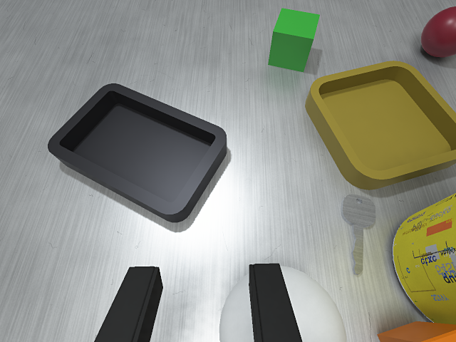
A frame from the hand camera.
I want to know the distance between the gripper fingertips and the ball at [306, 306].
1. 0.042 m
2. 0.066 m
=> 1
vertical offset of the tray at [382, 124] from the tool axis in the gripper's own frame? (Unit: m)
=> up by 0.019 m
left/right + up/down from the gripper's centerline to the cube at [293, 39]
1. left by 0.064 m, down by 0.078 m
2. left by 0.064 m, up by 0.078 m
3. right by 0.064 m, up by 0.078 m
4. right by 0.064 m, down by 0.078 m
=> 3
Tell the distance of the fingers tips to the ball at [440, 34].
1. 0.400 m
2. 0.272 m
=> 2
